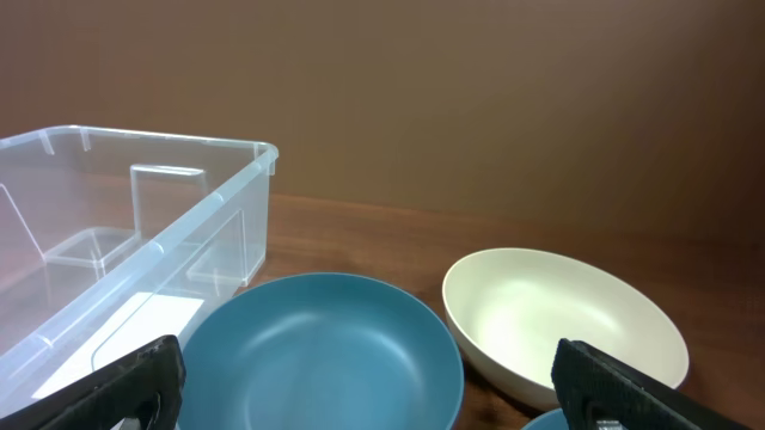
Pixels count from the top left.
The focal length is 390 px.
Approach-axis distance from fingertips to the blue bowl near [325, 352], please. 18.1 cm.
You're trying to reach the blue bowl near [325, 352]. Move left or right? Left.
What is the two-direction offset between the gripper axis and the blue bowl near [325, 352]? Left: 4.7 cm and down: 17.6 cm.
